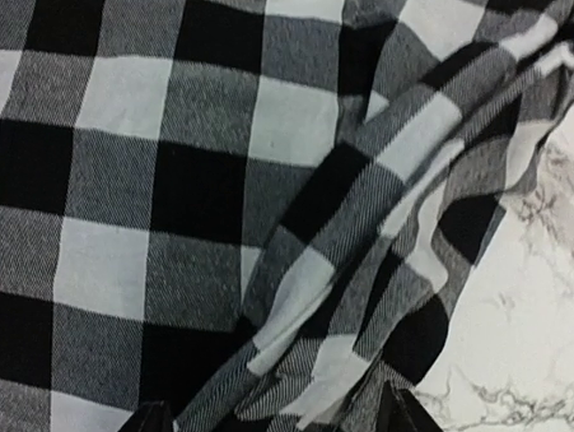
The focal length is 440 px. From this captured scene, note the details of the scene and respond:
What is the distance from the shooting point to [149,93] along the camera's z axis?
0.614 ft

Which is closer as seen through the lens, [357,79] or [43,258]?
[43,258]

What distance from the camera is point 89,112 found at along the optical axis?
18.0cm

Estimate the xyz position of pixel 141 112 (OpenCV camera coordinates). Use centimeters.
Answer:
(-6.5, -4.6, 18.5)

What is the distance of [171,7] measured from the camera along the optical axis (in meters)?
0.195

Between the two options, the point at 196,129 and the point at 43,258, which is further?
the point at 196,129

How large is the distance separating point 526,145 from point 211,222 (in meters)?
0.142

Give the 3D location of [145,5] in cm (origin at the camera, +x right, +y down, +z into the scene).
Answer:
(-6.9, -10.4, 19.2)

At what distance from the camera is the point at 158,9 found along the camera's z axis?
0.193m

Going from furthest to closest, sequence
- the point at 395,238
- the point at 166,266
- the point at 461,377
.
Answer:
the point at 461,377, the point at 166,266, the point at 395,238

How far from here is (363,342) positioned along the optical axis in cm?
15.2

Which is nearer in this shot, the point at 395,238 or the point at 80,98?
the point at 395,238

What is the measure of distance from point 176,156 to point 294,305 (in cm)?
8.8

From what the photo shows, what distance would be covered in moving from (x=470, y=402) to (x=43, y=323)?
0.212 m

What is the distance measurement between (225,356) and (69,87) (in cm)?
14.1

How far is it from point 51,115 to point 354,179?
5.39 inches

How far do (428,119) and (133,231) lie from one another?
0.414 feet

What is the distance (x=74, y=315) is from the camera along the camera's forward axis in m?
0.166

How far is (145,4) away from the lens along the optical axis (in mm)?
192

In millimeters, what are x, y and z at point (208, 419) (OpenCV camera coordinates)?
(-26, 69, 135)

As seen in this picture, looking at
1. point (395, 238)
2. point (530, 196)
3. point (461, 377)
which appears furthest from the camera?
point (530, 196)

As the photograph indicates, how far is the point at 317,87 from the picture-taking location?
8.05 inches

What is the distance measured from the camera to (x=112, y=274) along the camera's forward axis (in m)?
0.172
